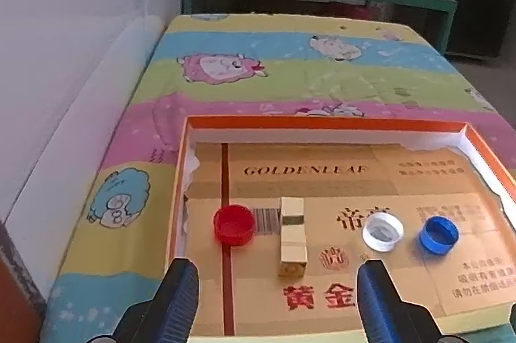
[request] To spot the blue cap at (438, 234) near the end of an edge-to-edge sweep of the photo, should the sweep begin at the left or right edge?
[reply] Left
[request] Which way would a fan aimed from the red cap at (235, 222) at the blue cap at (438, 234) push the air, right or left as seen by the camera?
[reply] Right
